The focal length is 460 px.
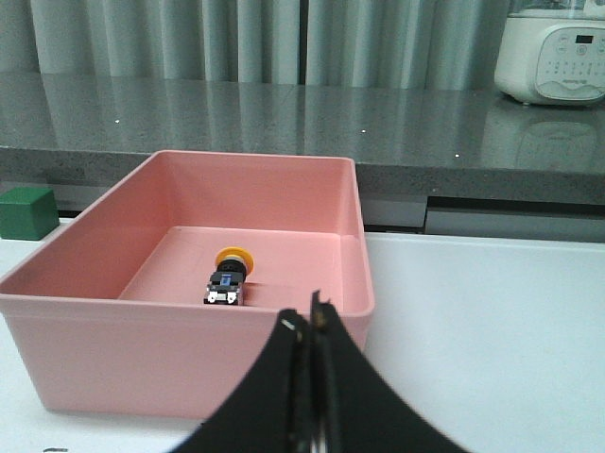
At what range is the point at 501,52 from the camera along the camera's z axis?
3.165 ft

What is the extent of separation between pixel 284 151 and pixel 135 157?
0.610ft

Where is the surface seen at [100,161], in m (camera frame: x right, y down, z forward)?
(-0.248, -0.067, 0.585)

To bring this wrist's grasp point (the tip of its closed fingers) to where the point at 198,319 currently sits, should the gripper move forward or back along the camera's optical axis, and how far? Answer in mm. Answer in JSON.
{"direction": "forward", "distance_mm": 169}

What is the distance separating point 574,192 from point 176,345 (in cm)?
49.8

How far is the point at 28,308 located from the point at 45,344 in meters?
0.030

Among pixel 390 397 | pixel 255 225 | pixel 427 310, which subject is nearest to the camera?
pixel 390 397

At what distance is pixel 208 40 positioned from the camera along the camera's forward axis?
111.9 cm

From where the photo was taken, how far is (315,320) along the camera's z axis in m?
0.103

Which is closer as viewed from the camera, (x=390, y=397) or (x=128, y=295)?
(x=390, y=397)

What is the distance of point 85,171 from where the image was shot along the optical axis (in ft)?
1.946

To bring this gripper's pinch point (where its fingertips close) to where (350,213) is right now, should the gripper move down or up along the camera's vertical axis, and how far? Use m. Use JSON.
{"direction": "up", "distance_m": 0.034}

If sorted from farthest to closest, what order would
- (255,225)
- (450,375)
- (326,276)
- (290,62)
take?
(290,62), (255,225), (326,276), (450,375)

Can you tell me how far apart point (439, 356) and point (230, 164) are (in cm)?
31.7

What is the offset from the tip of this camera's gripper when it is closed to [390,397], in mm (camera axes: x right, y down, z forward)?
(11, -3, -42)

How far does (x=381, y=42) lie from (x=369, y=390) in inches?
45.15

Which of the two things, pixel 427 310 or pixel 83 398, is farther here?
pixel 427 310

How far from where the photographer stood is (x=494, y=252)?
0.570 m

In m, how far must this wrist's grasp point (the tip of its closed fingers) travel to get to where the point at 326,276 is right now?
0.387

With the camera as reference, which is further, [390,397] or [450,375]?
[450,375]

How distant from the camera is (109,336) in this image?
296 millimetres

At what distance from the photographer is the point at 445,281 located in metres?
0.504

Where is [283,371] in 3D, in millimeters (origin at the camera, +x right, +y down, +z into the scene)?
(-3, 27, 82)

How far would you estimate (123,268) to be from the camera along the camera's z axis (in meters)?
0.465

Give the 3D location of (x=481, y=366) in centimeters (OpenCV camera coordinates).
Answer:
(14.9, 12.4, 38.5)

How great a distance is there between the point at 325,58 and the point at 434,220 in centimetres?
66.3

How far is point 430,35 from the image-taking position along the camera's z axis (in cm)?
111.1
